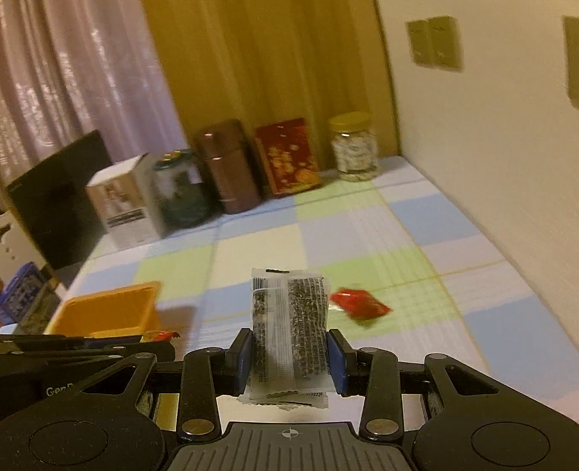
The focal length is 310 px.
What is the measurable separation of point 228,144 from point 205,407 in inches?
24.39

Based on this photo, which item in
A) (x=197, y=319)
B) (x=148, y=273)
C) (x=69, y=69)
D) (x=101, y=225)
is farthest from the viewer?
(x=69, y=69)

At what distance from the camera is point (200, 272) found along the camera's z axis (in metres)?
0.549

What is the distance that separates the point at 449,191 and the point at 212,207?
0.512 metres

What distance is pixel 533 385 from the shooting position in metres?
0.224

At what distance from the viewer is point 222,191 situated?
0.677 metres

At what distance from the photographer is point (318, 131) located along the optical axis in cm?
72.2

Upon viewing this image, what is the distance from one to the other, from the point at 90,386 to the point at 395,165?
74.8cm

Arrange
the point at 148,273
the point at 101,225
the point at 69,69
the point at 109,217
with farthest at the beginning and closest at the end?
the point at 69,69 → the point at 101,225 → the point at 109,217 → the point at 148,273

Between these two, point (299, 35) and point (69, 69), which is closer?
point (299, 35)

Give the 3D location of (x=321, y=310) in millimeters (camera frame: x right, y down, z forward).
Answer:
(15, 36, 147)

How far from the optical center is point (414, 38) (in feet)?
1.542

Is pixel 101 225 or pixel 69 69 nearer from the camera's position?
pixel 101 225

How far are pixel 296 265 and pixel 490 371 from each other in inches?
12.76

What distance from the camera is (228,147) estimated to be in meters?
0.630

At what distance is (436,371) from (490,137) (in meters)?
0.418

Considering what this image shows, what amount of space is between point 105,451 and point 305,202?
2.079 feet

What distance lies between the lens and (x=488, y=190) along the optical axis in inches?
15.95

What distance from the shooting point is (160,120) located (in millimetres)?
1469

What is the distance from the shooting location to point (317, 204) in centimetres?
63.9

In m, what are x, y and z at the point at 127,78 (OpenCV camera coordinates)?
(-0.824, -0.821, 1.309)

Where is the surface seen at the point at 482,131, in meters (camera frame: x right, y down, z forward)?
(0.280, -0.158, 0.378)

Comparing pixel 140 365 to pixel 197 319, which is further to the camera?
pixel 197 319
